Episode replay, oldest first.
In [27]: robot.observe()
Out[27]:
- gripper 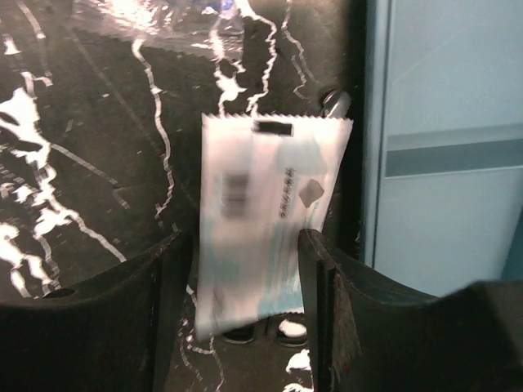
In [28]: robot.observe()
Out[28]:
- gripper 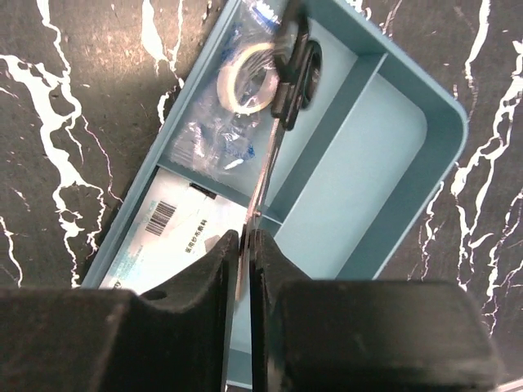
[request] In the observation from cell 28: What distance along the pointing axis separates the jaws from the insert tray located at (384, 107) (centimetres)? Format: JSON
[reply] {"result_cm": 8.5}
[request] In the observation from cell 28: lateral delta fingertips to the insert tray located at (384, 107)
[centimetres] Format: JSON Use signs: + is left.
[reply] {"left_cm": -8.5}
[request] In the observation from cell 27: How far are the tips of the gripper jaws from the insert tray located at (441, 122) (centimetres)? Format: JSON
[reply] {"result_cm": 9.5}
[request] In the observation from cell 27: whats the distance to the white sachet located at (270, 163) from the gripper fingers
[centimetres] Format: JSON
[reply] {"result_cm": 3.8}
